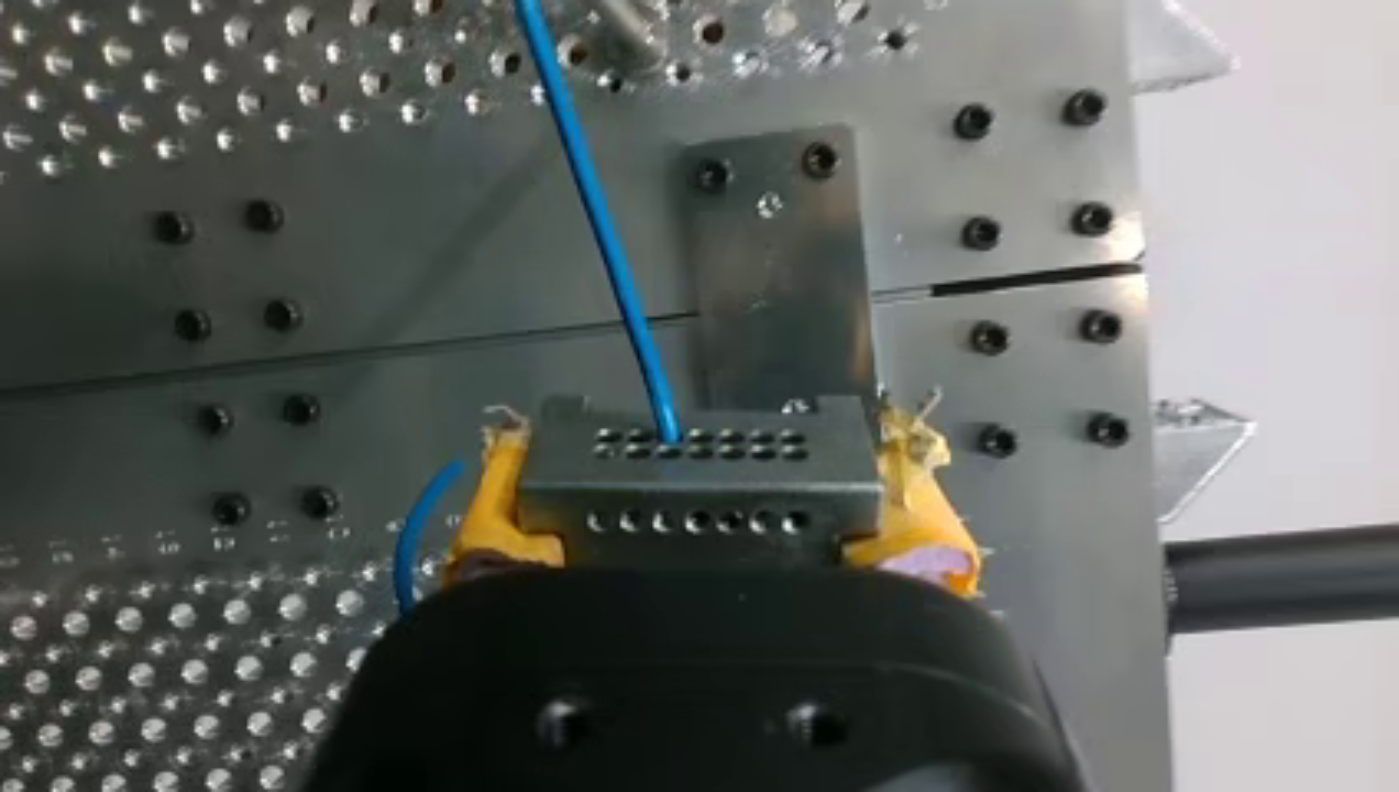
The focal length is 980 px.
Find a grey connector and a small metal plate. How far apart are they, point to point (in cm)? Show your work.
Grey connector: at (697, 473), depth: about 11.9 cm
Small metal plate: at (777, 262), depth: about 28.6 cm
Difference across the image: about 5.5 cm
Depth difference = 28.6 - 11.9 = 16.7 cm
Straight-line distance = sqrt(difference across the image^2 + depth difference^2) = sqrt(5.5^2 + 16.7^2) = 17.6 cm
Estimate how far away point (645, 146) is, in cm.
28.9
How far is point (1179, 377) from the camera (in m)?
0.32
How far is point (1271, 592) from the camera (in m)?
0.32
